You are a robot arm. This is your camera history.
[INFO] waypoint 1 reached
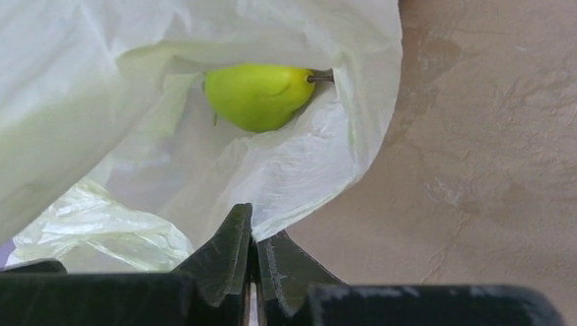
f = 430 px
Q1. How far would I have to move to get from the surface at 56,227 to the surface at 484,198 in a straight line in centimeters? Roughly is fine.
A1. 24 centimeters

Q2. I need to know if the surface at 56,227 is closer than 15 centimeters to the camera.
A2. nope

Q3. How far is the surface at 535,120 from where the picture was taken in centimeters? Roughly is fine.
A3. 21 centimeters

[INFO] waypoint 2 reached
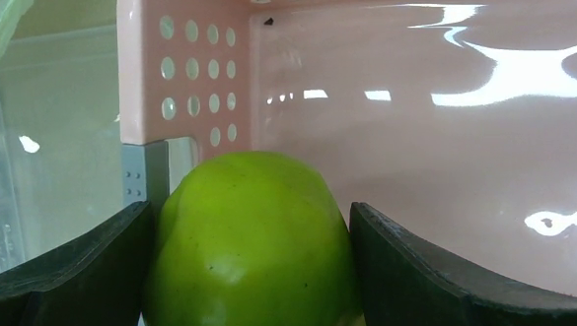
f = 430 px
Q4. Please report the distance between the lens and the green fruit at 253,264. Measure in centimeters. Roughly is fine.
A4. 11 centimeters

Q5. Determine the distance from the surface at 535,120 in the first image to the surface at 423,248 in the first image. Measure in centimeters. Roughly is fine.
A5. 9 centimeters

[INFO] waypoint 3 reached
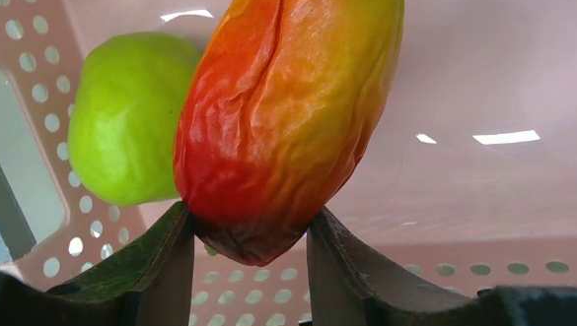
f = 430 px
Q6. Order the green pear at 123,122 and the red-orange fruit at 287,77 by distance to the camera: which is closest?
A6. the red-orange fruit

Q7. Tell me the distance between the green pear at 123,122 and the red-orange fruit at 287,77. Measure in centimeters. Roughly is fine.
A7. 8 centimeters

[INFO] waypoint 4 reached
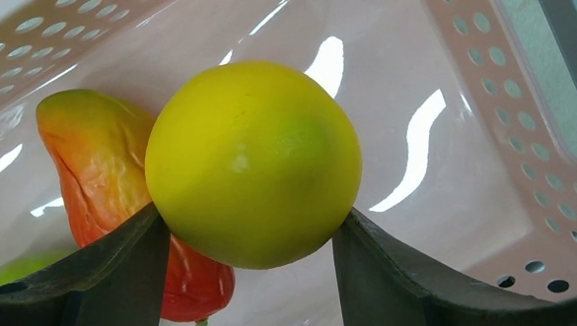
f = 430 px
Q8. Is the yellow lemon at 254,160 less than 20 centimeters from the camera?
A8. yep

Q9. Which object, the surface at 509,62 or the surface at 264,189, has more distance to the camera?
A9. the surface at 509,62

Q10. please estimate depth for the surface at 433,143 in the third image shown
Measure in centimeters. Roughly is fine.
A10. 20 centimeters

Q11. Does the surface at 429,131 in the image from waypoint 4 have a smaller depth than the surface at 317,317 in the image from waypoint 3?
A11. nope

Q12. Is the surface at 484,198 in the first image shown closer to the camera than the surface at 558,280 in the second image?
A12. nope

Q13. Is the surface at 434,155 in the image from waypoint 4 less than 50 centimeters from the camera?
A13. yep

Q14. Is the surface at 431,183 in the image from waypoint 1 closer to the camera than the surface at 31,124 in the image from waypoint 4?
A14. nope

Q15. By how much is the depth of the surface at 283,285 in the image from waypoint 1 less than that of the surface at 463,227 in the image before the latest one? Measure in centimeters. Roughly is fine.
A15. 13 centimeters

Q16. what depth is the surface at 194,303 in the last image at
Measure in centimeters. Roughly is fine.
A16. 17 centimeters

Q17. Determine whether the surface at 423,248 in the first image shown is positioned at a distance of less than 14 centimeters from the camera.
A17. nope

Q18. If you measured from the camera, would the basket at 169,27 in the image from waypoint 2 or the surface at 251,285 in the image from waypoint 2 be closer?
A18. the surface at 251,285 in the image from waypoint 2

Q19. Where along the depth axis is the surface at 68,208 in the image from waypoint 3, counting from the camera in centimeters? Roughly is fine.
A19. 20 centimeters

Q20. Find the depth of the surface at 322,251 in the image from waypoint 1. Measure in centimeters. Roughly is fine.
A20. 30 centimeters

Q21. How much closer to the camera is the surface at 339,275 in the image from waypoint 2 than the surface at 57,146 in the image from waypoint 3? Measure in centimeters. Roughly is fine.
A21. 7 centimeters

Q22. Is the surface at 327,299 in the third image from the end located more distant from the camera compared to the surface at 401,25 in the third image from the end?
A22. nope

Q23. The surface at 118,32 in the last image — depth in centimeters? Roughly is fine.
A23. 18 centimeters

